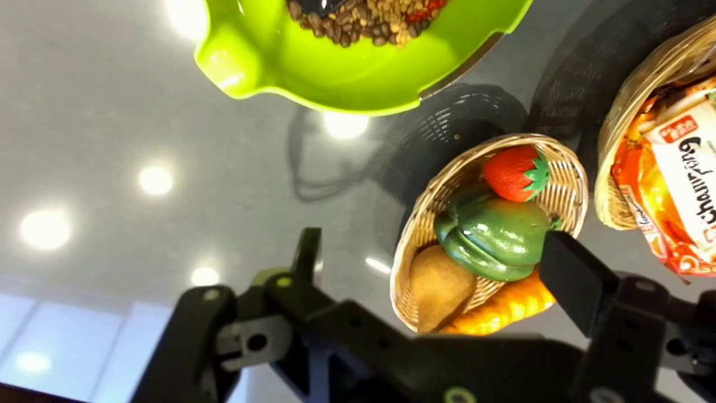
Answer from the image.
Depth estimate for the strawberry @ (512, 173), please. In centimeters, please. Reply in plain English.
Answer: The depth is 32.1 cm.
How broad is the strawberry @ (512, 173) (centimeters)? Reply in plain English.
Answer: Roughly 4.5 cm.
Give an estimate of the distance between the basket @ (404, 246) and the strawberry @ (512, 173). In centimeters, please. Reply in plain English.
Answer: Roughly 10.7 cm.
